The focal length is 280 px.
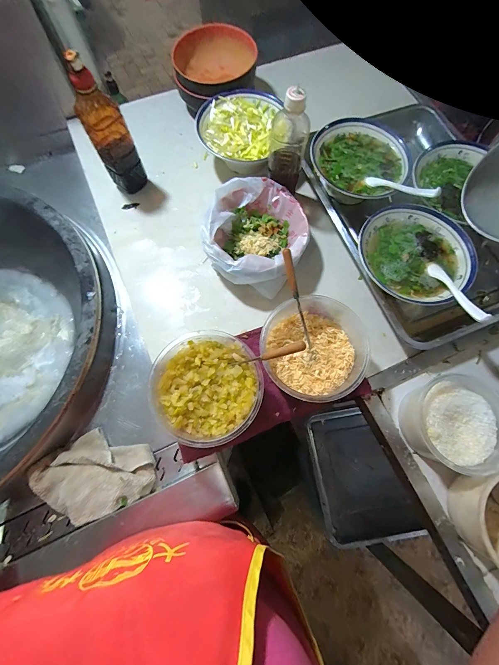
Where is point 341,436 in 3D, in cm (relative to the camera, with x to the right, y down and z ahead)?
(27.9, 31.6, 85.1)

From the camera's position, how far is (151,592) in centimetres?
22.4

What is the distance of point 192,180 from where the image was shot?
2.006 ft

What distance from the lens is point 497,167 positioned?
39.1cm

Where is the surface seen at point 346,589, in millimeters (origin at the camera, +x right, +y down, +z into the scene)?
(391, 1033, 1125)

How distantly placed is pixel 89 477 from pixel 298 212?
0.58 m

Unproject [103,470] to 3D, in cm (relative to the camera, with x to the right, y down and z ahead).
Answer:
(-23.9, 22.6, 46.0)

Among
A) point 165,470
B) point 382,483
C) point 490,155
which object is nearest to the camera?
point 490,155

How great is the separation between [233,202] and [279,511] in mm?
1216

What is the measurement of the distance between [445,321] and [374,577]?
1187mm

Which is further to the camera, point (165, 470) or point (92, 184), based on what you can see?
point (92, 184)

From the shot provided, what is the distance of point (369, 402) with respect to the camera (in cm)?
46.5

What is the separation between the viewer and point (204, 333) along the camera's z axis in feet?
1.39

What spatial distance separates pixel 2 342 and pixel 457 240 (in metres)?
0.94

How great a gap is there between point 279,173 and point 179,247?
235mm

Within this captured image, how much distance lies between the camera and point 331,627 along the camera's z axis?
1.08 metres

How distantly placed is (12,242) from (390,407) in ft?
2.79

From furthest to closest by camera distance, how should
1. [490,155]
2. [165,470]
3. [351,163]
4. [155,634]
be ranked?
[351,163], [165,470], [490,155], [155,634]

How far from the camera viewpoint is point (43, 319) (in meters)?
0.65

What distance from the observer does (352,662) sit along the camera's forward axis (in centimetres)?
105.8

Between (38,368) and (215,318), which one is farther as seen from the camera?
(38,368)

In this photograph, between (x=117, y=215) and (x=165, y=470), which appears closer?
(x=165, y=470)

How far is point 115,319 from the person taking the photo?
0.57 metres
